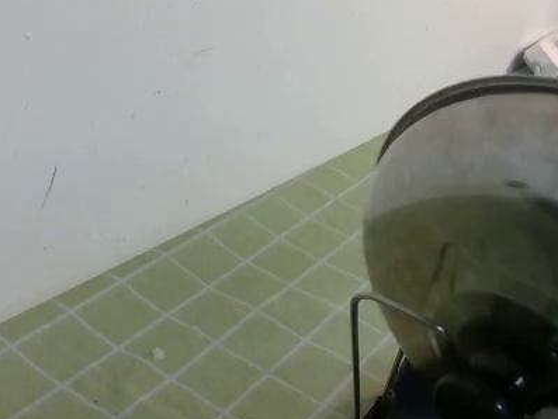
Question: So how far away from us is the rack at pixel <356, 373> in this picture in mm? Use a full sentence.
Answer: The image puts the rack at pixel <356, 373> at a depth of 546 millimetres.

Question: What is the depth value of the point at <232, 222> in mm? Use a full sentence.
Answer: From the viewpoint of this photo, the point at <232, 222> is 692 millimetres away.

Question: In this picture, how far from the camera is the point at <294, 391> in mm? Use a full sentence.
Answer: In camera coordinates, the point at <294, 391> has a depth of 520 millimetres.

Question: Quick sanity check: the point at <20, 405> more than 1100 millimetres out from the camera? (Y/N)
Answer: N.

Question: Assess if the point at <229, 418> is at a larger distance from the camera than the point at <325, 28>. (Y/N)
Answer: N.

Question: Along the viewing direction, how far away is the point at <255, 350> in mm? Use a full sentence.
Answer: By my estimate, the point at <255, 350> is 547 millimetres from the camera.

